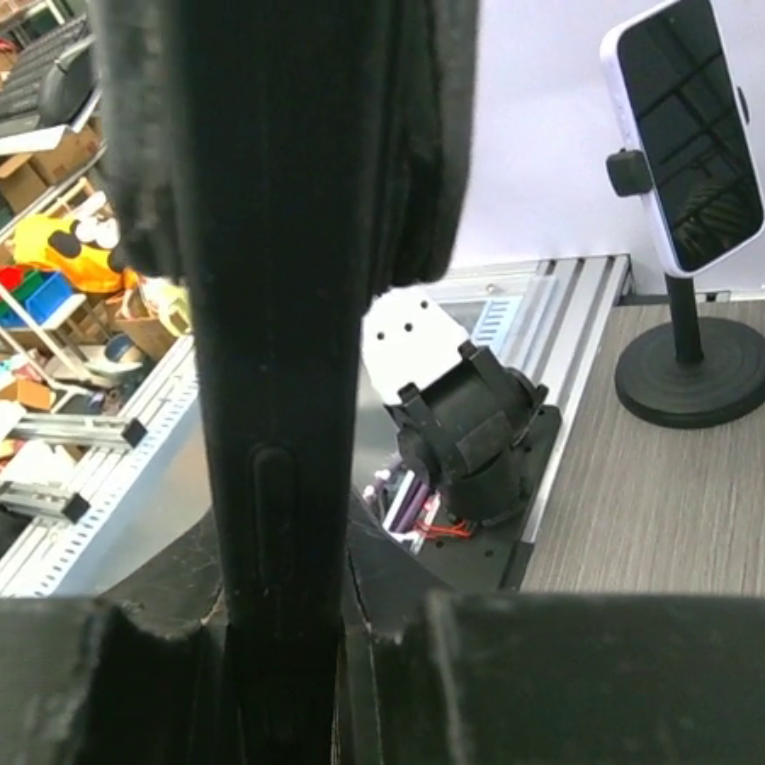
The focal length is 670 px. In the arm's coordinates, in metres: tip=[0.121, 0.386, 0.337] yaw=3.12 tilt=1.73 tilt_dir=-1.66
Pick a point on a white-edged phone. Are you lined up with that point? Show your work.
White-edged phone: pixel (677, 101)
Where the gripper would land if it went straight down: below the picture
Offset right in the picture ≈ 0.194 m
Offset up in the picture ≈ 0.293 m
Picture right, in the arm's axes = (cos(yaw), sin(yaw)) = (cos(3.12), sin(3.12)) = (-1.000, 0.022)
Picture up, in the arm's axes = (-sin(yaw), cos(yaw)) = (-0.022, -1.000)
Move = offset right * picture right + offset up * picture up = 0.194 * (-1.000, 0.022) + 0.293 * (-0.022, -1.000) = (-0.200, -0.289) m
Target = tip + move = (0.121, 0.386) + (-0.200, -0.289) = (-0.079, 0.097) m
Distance to move = sqrt((-0.200)^2 + (-0.289)^2) = 0.351 m
Lined up (within 0.02 m)? 0.351 >= 0.02, so no
